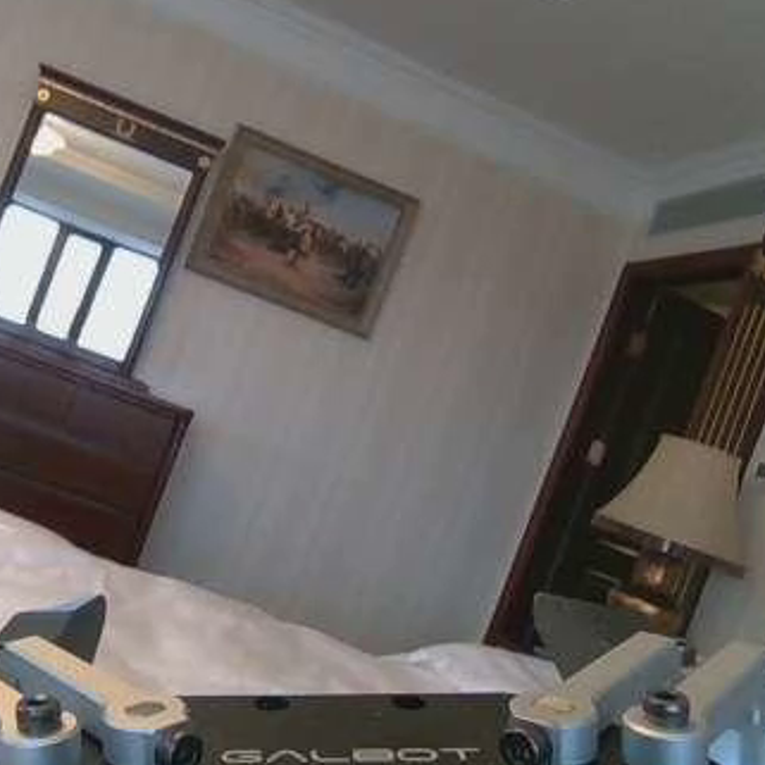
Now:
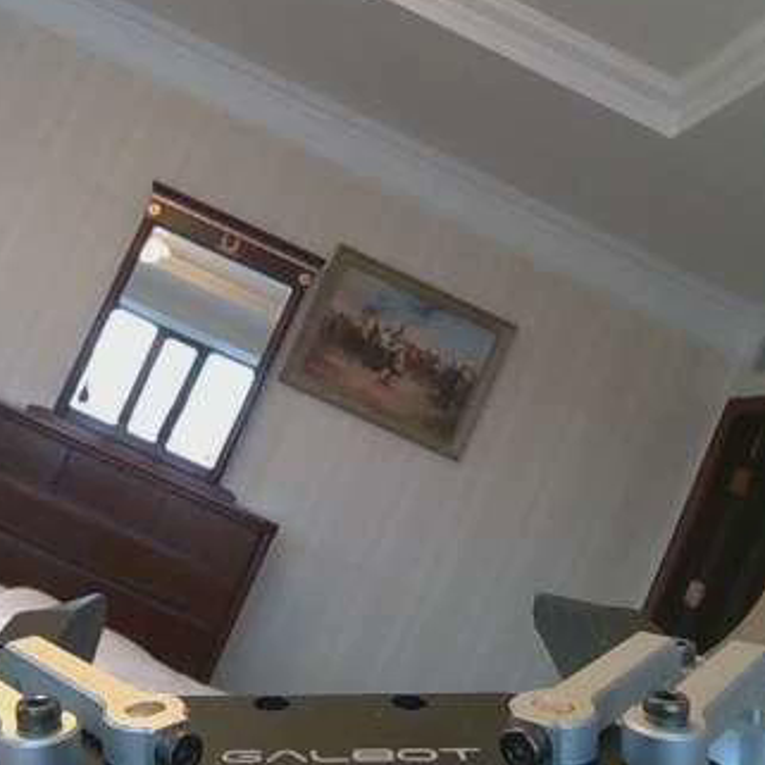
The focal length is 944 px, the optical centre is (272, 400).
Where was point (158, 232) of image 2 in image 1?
[49, 119]
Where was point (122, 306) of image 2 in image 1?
[17, 201]
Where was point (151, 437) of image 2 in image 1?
[59, 333]
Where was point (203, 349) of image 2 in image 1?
[105, 241]
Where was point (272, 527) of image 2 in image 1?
[188, 415]
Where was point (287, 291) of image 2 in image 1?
[187, 176]
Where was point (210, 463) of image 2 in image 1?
[121, 355]
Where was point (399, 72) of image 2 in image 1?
out of view
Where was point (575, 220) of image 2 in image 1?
[474, 90]
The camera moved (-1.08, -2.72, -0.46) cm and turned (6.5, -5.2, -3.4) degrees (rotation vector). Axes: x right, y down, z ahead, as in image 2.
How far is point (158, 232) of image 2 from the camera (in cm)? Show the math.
In image 1: (49, 119)
Lens distortion: small
With the camera's turn undone = (49, 119) rotated by (-6.5, 5.2, 3.4) degrees = (156, 226)
Parallax in y = 226 - 232 = -6 px, too small to triangulate
Estimated depth: about 370.9 cm
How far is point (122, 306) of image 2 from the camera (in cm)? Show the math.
In image 1: (17, 201)
Lens distortion: small
With the camera's turn undone = (17, 201) rotated by (-6.5, 5.2, 3.4) degrees = (119, 302)
Parallax in y = 302 - 306 = -4 px, too small to triangulate
Estimated depth: about 369.4 cm
